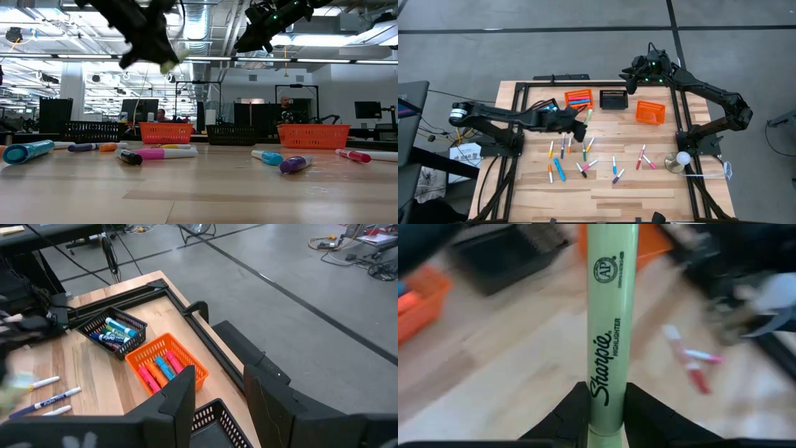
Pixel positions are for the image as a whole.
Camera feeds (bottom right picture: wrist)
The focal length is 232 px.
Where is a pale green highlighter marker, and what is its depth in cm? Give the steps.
Location: (605, 331)
Endpoints: (588, 352), (629, 352)
Apparent size = 629 - 588 = 41 px
Real size ≈ 1.6 cm
Distance = focal length * real size / apparent size = 232 * 1.6 / 41 = 9.1 cm
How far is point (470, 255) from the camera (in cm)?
31.4
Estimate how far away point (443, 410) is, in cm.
22.8
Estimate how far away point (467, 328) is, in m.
0.272
